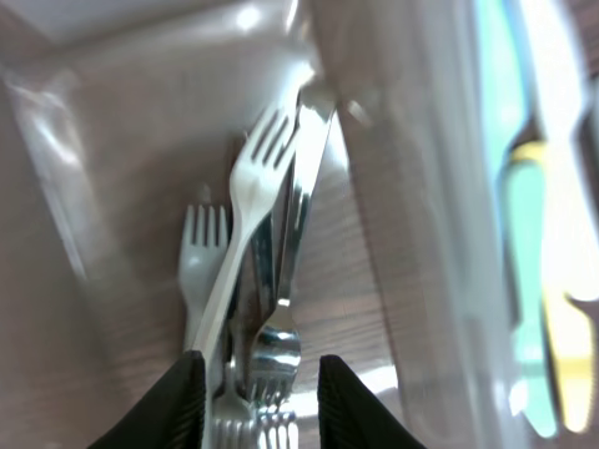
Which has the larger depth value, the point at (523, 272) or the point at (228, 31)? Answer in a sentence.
I think the point at (523, 272).
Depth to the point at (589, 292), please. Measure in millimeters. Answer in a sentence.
I'd estimate 242mm.
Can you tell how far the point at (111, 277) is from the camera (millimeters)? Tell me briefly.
217mm or so.
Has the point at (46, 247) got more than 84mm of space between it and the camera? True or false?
true
